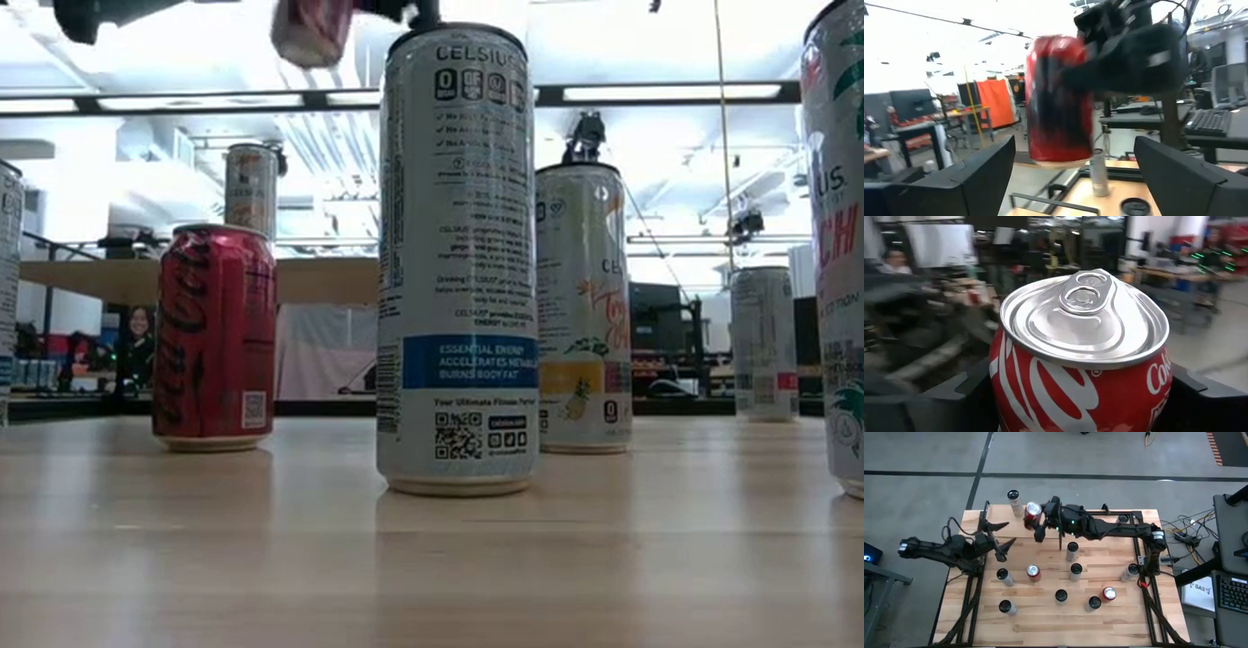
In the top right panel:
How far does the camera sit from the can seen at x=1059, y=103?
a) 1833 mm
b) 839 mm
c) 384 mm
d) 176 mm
d
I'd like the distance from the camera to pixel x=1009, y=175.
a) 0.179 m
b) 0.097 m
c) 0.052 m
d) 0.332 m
b
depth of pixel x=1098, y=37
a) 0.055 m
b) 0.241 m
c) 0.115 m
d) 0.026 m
b
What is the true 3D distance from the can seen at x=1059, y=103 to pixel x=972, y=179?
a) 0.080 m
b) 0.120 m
b
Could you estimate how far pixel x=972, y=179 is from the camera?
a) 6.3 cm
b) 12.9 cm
a
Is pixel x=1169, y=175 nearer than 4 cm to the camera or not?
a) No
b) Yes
a
